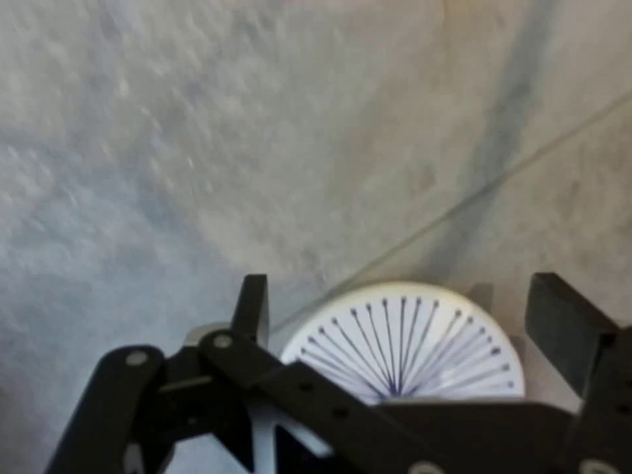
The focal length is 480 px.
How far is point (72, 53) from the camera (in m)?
0.161
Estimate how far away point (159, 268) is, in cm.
18.9
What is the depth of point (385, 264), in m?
0.187
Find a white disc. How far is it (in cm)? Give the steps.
Pixel: (401, 349)
Edges: (282, 348), (506, 336)
Span in pixels = √((506 − 282)² + (348 − 336)²) = 224 px
Actual span ≈ 8.6 cm
Distance = focal length × actual span / span in pixels = 480 × 8.6 / 224 = 18.4 cm
